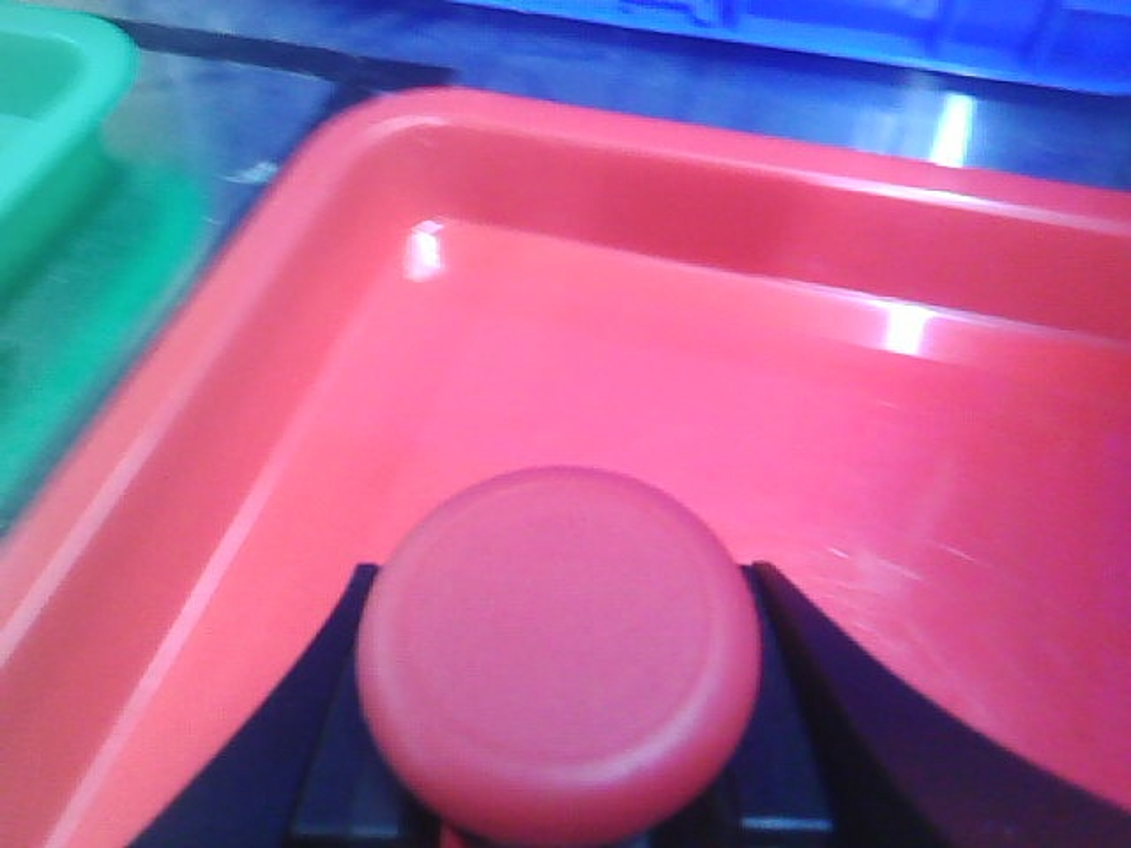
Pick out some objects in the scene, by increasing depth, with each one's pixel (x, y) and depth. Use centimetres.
1. red plastic tray: [898, 387], 21.9 cm
2. green plastic container: [62, 73], 27.1 cm

